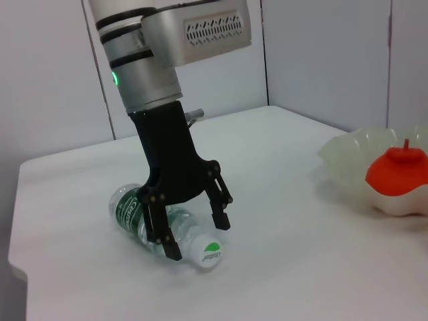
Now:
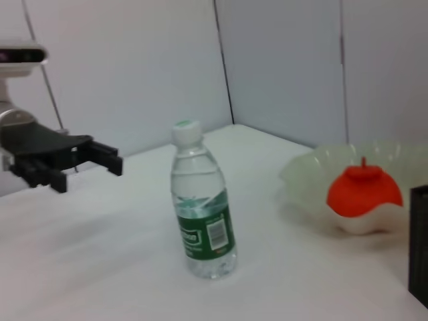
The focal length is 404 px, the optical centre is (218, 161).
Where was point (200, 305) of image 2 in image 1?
[238, 267]
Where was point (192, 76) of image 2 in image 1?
[232, 55]
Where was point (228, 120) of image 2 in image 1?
[263, 101]
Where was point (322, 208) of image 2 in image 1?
[362, 186]
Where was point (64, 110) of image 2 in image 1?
[108, 80]
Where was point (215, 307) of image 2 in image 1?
[253, 270]
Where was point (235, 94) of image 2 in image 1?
[272, 75]
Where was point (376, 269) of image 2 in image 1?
[412, 247]
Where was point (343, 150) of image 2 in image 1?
[383, 134]
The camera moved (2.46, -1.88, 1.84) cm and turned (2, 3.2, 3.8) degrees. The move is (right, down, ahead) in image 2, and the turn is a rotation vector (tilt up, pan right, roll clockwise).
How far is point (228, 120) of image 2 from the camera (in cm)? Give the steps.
In image 1: (263, 101)
Lens distortion: small
With the camera's turn undone = (263, 101) rotated by (-2, -3.2, -3.8) degrees = (237, 113)
Parallax in x = 237 - 228 = 9 px, too small to triangulate
Estimated depth: about 105.2 cm
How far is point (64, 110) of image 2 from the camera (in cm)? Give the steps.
In image 1: (108, 80)
Lens distortion: small
With the camera's turn undone = (108, 80) rotated by (-2, -3.2, -3.8) degrees = (79, 102)
Parallax in x = 79 - 64 = 15 px
Pixels from centre = 79 - 218 = -139 px
Depth = (focal length * move right - pixels from centre * move ahead) / parallax = (404 * 2.46 - (-139) * 1.84) / 15 = (993.84 - (-255.76)) / 15 = 1249.6 / 15 = 83.3 cm
